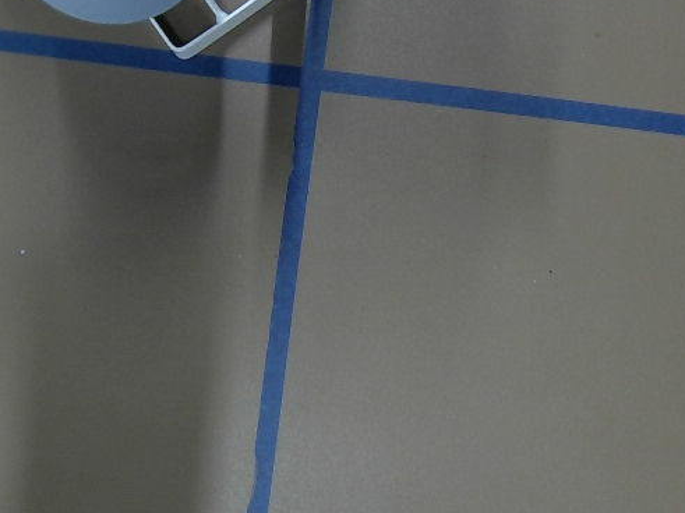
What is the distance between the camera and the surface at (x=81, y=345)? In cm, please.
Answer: roughly 30.6 centimeters
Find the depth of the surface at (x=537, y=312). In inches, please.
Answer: roughly 12.5 inches
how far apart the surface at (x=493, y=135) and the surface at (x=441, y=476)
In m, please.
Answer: roughly 0.168 meters
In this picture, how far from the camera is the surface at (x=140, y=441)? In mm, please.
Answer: roughly 311 millimeters
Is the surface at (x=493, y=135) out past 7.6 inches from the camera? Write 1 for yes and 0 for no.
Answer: 1
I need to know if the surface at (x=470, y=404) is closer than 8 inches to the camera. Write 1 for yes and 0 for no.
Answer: 0
